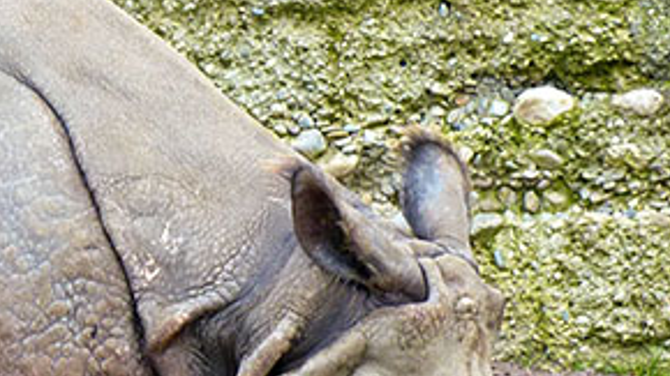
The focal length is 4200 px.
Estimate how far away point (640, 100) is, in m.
18.08
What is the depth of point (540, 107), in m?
18.09
